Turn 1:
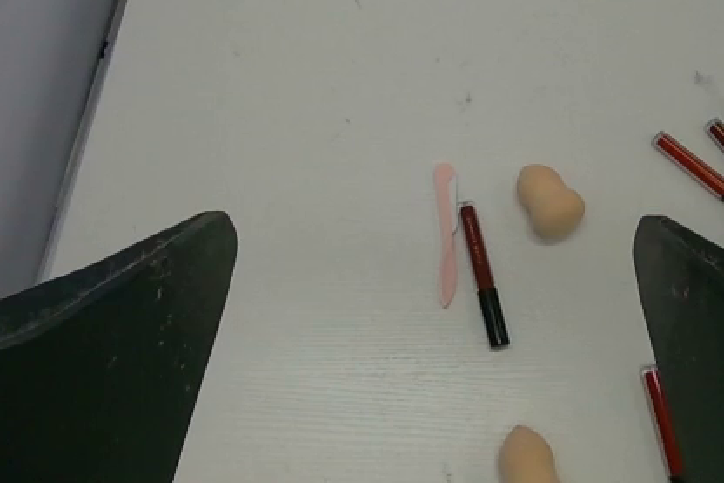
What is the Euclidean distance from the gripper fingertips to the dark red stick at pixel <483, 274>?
around 32 cm
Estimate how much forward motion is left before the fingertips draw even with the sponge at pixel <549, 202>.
around 18 cm
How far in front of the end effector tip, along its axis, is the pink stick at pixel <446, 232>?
around 18 cm
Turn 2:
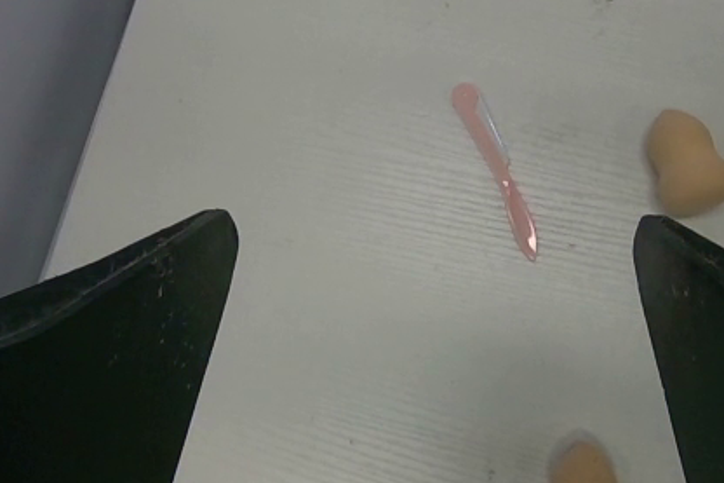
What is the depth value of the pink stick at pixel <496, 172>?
around 38 cm
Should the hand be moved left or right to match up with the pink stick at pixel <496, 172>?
right
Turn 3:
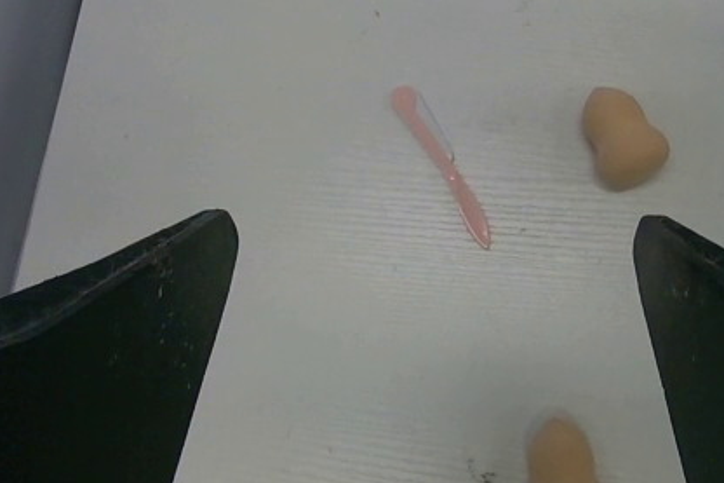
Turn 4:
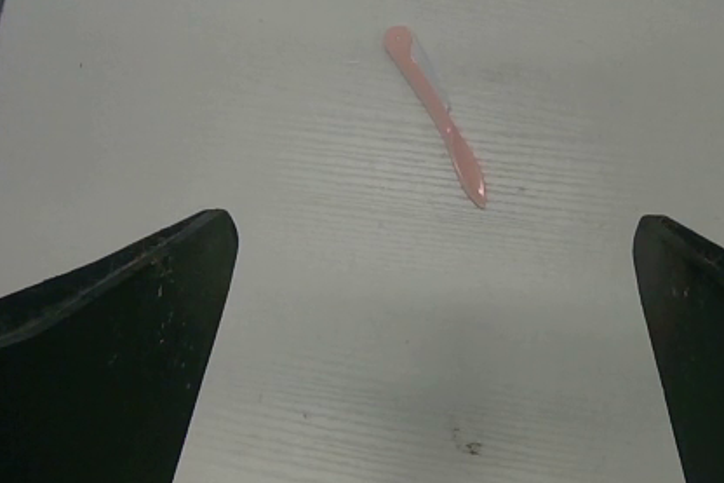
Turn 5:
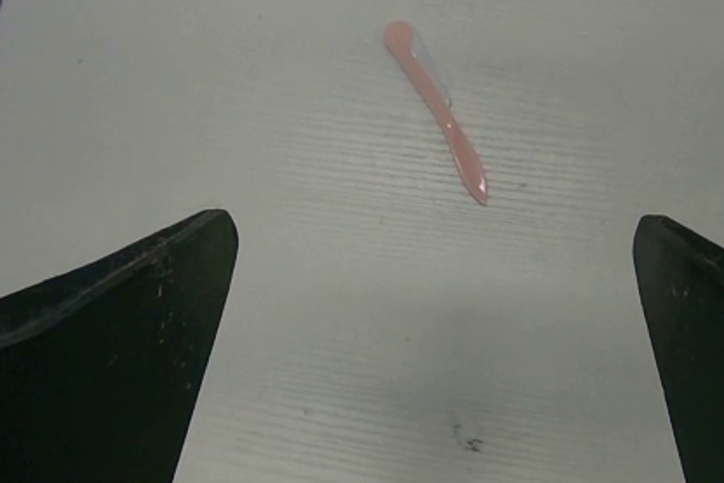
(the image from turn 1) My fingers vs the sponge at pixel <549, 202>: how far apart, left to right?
7 cm to the right
